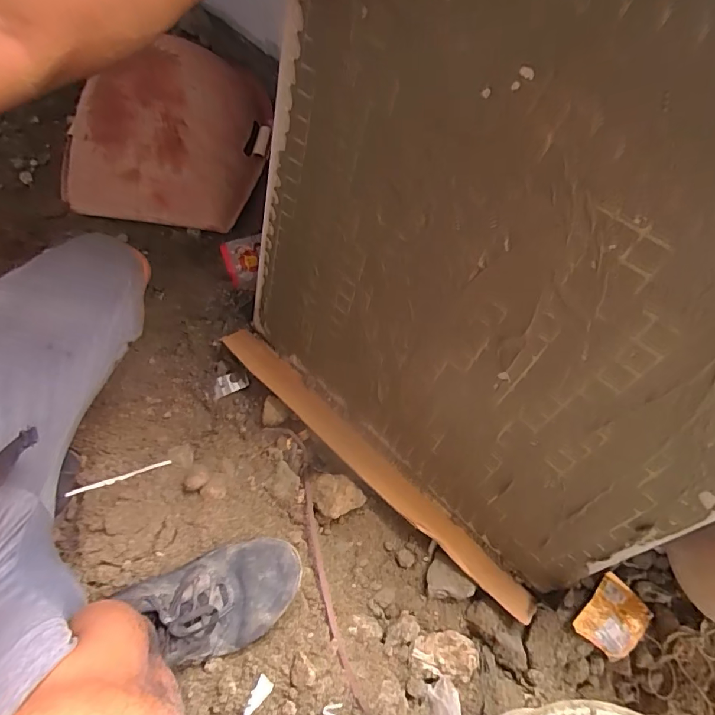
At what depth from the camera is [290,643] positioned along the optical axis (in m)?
0.498

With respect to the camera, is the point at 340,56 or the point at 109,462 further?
the point at 109,462

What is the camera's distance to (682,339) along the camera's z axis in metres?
0.332

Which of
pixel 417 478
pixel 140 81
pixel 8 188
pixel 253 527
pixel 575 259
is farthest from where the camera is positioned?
pixel 8 188

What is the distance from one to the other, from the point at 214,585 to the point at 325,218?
44.7cm

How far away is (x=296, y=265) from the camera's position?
59.4 cm

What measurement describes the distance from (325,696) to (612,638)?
34.8 centimetres

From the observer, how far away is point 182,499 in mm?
567

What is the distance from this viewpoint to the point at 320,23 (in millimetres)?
402

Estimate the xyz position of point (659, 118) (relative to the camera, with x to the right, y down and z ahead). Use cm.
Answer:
(19.9, -15.7, 28.3)

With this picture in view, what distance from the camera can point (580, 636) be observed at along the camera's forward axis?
0.523 metres

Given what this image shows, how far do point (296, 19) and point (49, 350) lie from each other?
41.9cm

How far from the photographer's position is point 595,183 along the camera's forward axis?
0.323 m

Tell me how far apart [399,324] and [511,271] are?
164 mm

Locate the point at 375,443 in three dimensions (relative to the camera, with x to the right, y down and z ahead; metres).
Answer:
(0.028, 0.132, 0.659)

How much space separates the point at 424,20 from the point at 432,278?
223 millimetres

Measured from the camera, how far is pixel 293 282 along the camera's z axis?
61.7 cm

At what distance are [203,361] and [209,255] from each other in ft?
0.750

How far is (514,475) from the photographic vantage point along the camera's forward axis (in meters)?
0.509

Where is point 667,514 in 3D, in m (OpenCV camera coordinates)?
(0.291, 0.147, 0.404)

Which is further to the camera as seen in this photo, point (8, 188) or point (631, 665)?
point (8, 188)

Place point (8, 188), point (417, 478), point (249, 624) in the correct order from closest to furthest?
point (249, 624) < point (417, 478) < point (8, 188)

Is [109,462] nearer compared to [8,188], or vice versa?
[109,462]
